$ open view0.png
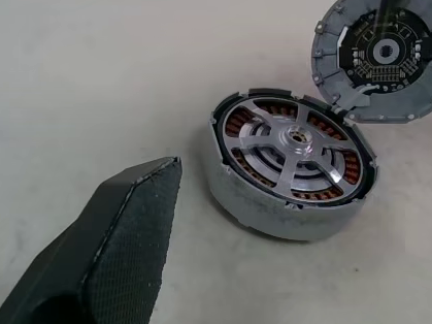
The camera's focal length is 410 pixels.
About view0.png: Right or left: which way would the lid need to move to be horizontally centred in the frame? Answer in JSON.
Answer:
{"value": "left"}
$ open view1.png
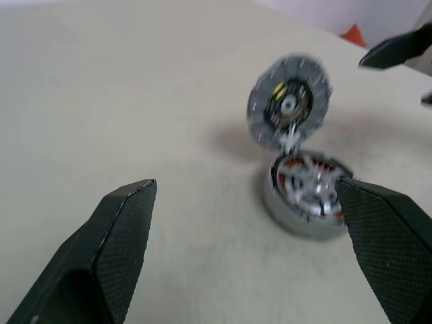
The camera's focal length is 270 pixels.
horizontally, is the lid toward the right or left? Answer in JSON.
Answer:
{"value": "right"}
